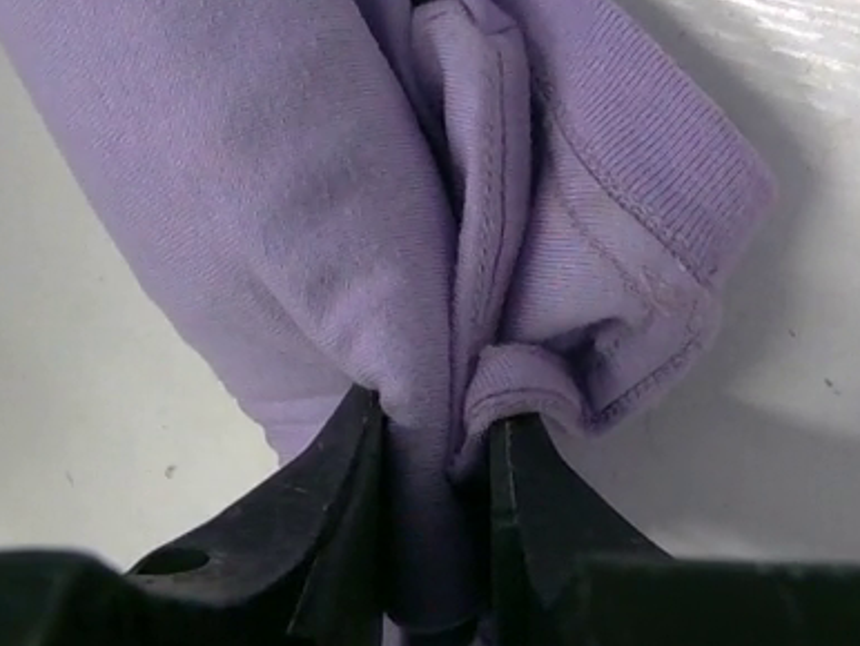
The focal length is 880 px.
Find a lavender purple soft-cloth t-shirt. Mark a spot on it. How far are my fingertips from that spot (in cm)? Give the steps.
Where the fingertips would meet: at (445, 396), depth ≈ 14.9 cm
Lavender purple soft-cloth t-shirt: at (366, 134), depth ≈ 13.1 cm
Forward = object depth - fingertip depth = 13.1 - 14.9 = -1.8 cm
Right of the fingertips ≈ -1.1 cm
Down from the fingertips ≈ -4.1 cm
Total distance = sqrt(forward^2 + right^2 + down^2) = sqrt((-1.8)^2 + (-1.1)^2 + (-4.1)^2) = 4.6 cm
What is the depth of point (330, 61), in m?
0.130
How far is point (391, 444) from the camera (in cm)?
12.0
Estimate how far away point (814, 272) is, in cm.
13.3
